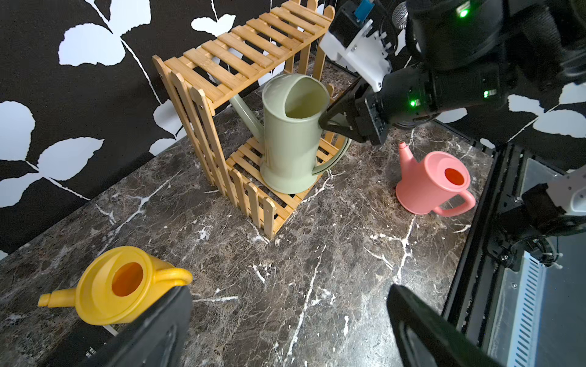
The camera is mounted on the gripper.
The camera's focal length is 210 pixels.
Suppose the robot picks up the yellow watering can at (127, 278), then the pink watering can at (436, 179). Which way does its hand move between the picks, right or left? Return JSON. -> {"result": "right"}
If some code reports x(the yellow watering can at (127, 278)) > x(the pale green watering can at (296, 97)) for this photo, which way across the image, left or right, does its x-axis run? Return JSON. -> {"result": "left"}
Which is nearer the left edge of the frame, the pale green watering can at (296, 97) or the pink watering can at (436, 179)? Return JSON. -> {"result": "the pale green watering can"}
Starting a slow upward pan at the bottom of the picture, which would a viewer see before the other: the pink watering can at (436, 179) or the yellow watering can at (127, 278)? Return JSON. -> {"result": "the yellow watering can"}
